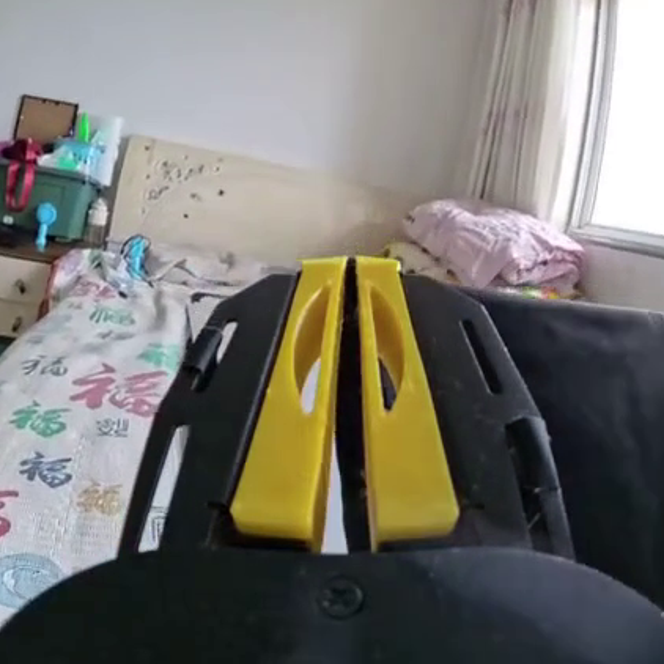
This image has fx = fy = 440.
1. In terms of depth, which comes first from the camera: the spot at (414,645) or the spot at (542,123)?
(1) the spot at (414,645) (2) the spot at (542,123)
(1)
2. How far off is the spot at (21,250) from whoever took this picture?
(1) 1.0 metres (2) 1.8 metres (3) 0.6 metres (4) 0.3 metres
(2)
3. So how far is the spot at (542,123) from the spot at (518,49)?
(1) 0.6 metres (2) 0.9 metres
(1)
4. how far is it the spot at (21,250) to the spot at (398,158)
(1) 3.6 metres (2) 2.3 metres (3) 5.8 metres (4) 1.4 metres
(2)
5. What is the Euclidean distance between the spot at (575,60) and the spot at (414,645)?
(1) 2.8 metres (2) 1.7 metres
(1)
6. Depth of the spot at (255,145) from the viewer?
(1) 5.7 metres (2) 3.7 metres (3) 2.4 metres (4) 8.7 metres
(3)
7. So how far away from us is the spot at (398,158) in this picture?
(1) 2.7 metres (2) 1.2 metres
(1)
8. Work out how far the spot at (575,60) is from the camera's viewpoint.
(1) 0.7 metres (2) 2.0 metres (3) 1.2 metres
(2)
